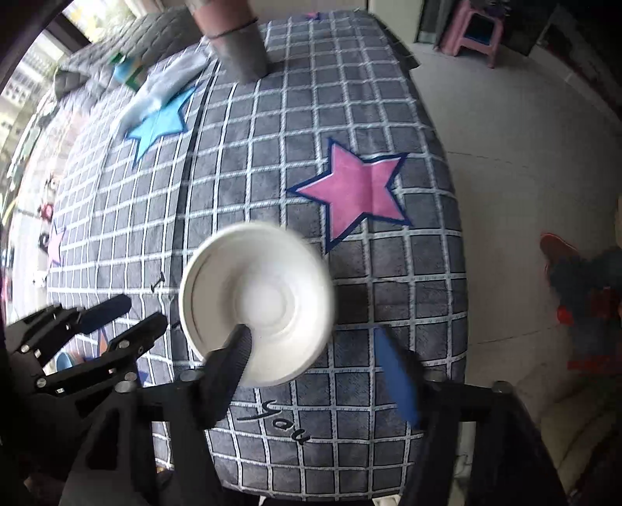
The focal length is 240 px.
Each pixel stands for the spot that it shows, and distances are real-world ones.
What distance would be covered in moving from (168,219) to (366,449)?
0.352m

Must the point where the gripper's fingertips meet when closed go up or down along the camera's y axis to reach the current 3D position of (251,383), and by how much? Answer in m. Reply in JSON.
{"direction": "down", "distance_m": 0.062}

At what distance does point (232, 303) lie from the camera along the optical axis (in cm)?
22.1

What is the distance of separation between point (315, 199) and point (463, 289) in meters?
0.180

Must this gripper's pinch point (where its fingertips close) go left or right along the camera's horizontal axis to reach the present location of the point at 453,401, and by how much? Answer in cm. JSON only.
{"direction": "right", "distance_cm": 4.5}

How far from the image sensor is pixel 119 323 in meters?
0.240

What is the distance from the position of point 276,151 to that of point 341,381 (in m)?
0.256

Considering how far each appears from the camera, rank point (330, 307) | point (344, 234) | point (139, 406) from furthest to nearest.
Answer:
point (344, 234), point (330, 307), point (139, 406)

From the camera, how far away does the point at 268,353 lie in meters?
0.206

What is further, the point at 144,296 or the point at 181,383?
the point at 144,296

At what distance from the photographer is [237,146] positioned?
0.836 feet

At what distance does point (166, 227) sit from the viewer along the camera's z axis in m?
0.250

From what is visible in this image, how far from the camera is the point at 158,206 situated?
0.251 meters

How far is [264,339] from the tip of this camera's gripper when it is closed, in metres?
0.105

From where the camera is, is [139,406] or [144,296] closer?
[139,406]

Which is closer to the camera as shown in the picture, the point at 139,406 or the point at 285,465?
the point at 139,406

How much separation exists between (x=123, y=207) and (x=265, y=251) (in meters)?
0.247

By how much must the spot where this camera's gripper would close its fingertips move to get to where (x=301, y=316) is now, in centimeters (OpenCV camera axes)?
(-1.2, 0.9, 8.2)

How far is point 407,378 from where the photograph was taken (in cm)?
7.5

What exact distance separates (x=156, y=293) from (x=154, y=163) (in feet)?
0.587

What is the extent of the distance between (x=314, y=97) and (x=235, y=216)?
7.03 inches

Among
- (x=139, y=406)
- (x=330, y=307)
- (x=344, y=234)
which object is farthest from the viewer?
(x=344, y=234)

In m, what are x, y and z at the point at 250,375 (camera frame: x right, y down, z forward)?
(-0.054, 0.094, 0.186)

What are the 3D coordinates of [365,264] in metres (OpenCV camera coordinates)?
(0.050, -0.001, 0.226)

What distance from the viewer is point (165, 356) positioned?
22.7cm

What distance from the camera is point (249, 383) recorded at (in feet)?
0.588

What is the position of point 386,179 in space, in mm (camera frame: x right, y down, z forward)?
(76, -89, 231)
